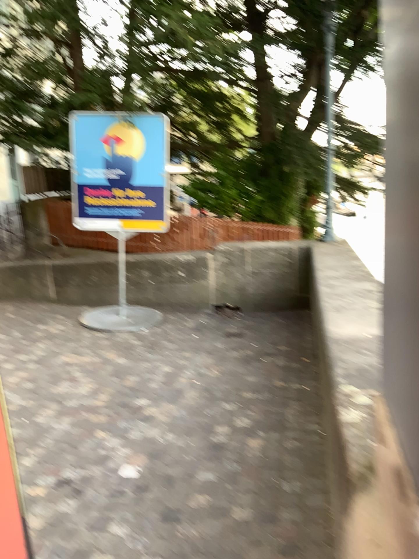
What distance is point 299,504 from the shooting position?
2.11 meters

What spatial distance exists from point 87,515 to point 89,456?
1.65ft

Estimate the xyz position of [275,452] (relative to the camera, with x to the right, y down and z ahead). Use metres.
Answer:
(0.35, 0.95, 2.55)

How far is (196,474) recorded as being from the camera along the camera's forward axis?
2.41 metres

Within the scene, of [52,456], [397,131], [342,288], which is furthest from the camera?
[342,288]

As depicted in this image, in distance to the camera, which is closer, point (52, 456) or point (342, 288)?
point (52, 456)

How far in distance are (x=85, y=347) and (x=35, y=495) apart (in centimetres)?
236

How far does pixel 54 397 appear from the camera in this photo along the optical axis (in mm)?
3400

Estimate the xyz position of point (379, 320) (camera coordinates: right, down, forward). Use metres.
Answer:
(0.89, 0.23, 2.46)

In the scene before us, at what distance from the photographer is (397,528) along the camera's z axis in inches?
35.7

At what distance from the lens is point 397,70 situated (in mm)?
840

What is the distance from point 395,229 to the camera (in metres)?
0.85

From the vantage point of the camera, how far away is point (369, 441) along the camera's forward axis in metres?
1.23

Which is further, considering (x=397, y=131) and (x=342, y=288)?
(x=342, y=288)

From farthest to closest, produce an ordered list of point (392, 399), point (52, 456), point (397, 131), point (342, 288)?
point (342, 288) > point (52, 456) > point (392, 399) > point (397, 131)

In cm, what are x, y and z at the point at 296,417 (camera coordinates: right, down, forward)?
(54, 87, 293)

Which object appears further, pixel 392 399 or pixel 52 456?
pixel 52 456

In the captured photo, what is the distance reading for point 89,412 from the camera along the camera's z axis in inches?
124

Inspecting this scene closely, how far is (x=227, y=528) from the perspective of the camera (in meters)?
2.00

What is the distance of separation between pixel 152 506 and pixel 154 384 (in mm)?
1461

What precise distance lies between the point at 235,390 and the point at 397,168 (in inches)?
110

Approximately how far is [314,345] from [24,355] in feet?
8.85

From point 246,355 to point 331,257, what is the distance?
1223mm
